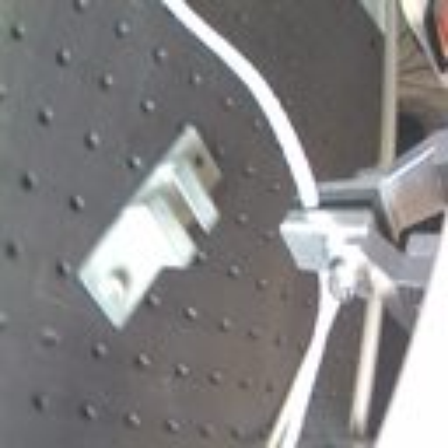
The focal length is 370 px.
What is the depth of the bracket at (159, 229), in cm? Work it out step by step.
Actual size ≈ 3.6 cm
Opposite edges: (128, 205), (193, 257)
Size in the image = √((193 - 128)² + (257 - 205)²) = 83 px
Distance from the camera = focal length · actual size / size in the image = 370 · 3.6 / 83 = 16.0 cm
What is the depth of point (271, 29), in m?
0.245
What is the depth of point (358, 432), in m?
0.321
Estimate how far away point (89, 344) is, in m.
0.165
